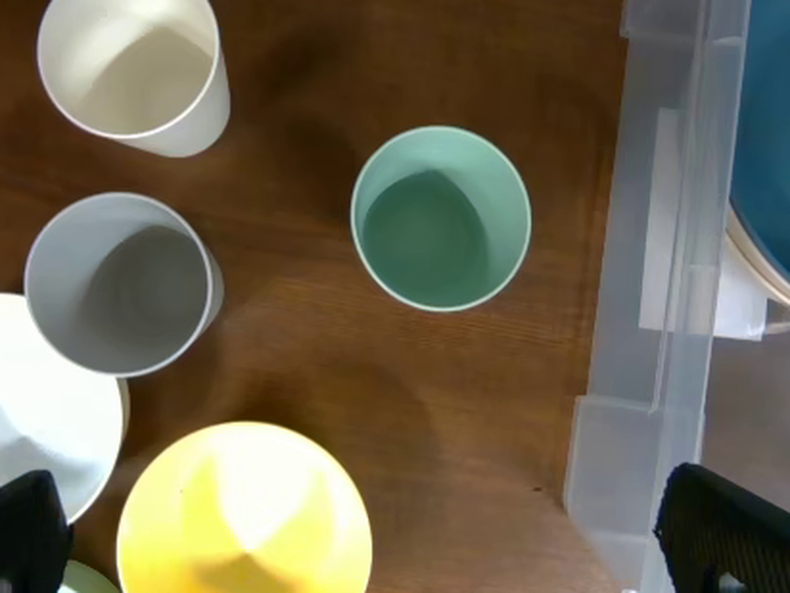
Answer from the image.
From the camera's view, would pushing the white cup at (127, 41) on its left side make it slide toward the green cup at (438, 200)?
Yes
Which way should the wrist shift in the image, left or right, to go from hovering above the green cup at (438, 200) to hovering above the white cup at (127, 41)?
Left
